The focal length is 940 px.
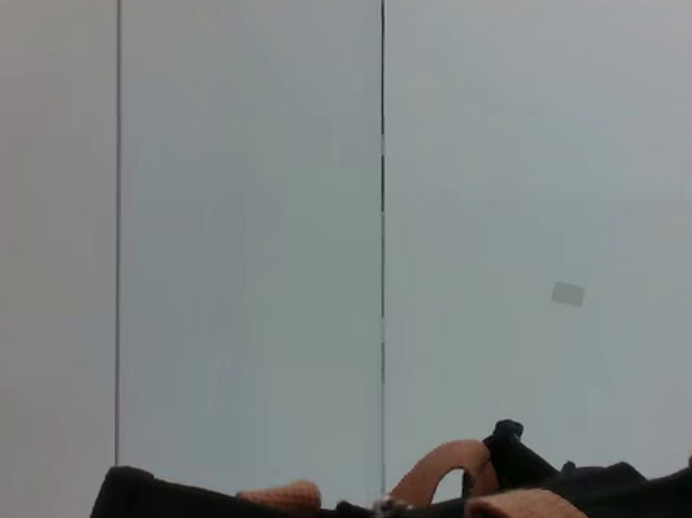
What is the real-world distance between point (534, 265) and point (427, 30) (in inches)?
11.45

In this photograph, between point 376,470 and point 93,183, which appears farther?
point 376,470

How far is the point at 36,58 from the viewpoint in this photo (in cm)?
70.4

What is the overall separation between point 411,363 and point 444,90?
31.1cm

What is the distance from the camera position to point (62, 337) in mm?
725

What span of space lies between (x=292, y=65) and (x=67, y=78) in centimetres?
29.3

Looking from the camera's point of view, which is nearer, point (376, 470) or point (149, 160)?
point (149, 160)

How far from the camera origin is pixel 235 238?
89.2cm

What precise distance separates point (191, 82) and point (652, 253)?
50.6 cm

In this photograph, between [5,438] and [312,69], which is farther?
[312,69]

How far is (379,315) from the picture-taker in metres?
1.077

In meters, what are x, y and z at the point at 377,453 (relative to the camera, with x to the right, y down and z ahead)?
(0.037, 0.225, 1.086)

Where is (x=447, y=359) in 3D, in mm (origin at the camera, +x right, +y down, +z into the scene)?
(115, 113, 1075)

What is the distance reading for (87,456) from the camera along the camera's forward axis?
29.26 inches

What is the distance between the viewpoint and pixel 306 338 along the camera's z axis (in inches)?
38.51

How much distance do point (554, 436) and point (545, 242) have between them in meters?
0.210

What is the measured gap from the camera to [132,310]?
0.787 m

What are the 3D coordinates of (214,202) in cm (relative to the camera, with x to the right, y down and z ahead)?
(-12.1, -5.3, 87.0)

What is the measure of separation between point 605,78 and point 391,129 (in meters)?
0.231

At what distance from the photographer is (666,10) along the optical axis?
100.7 cm

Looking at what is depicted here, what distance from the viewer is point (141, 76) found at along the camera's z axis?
0.799m
